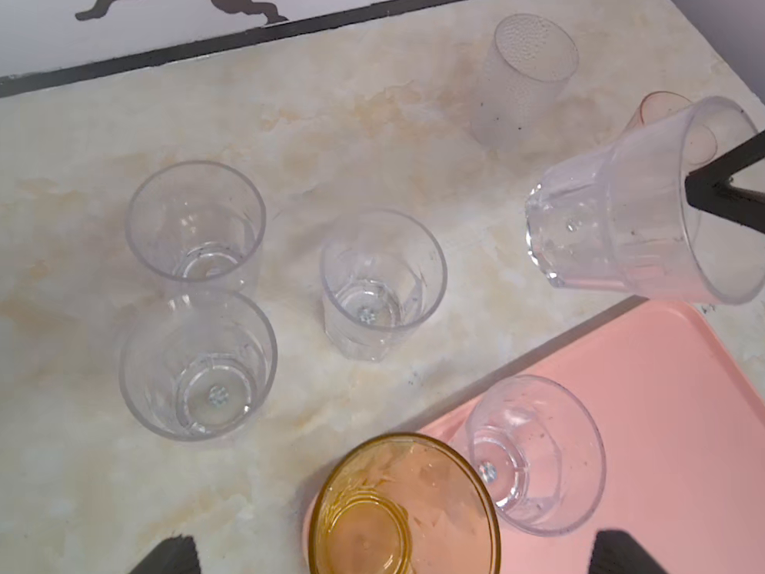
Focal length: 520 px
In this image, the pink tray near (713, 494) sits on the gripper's right.
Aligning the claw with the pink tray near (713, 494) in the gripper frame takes 254 mm to the right and 236 mm down.
